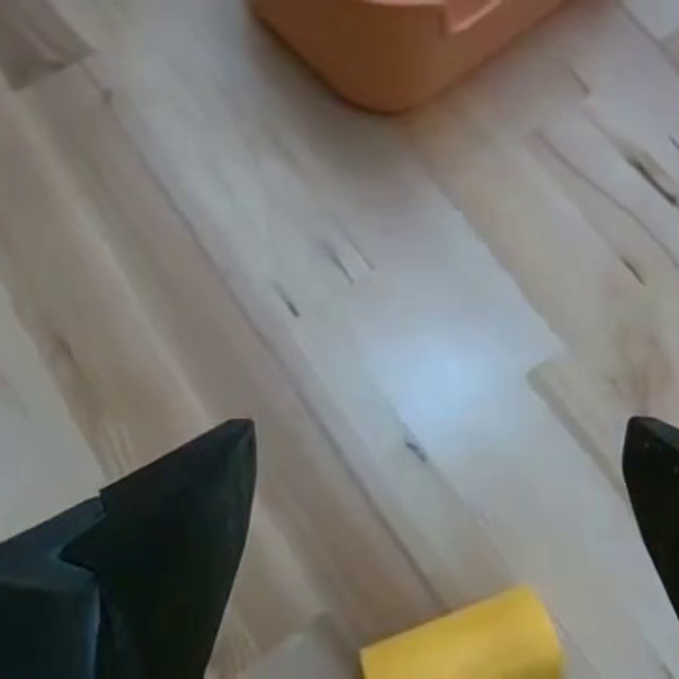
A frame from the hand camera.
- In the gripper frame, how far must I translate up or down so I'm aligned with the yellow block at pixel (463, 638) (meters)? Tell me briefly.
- I'd say 0.099 m down.
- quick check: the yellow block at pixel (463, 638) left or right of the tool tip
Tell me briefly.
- Easy: right.
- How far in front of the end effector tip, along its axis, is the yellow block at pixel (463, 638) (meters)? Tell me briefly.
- 0.052 m more.
